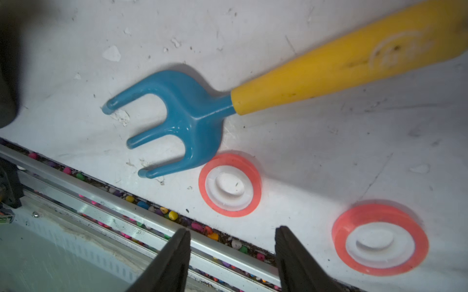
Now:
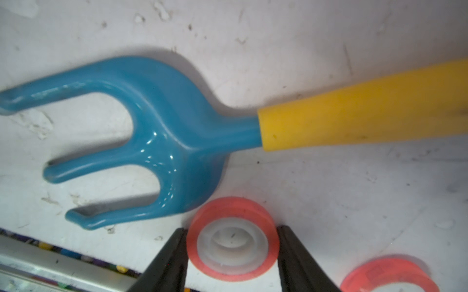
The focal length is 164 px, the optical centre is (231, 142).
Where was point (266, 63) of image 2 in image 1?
[237, 59]
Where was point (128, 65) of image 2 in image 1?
[160, 76]
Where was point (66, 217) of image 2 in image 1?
[138, 173]
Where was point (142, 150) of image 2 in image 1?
[173, 125]
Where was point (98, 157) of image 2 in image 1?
[151, 131]
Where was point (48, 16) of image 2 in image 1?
[124, 58]
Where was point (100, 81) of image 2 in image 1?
[148, 87]
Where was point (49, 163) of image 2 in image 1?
[128, 139]
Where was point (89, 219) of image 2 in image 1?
[149, 171]
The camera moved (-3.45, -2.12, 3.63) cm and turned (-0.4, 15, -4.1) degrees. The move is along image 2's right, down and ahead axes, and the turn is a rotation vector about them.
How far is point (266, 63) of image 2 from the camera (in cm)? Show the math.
Same point in image 1: (237, 59)
Lens distortion: small, but non-square pixels can throw off triangulation
Depth by eye ≈ 6.8 cm
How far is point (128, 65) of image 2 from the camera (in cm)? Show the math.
Same point in image 1: (160, 76)
Lens distortion: small, but non-square pixels can throw off triangulation
Depth by eye ≈ 6.0 cm
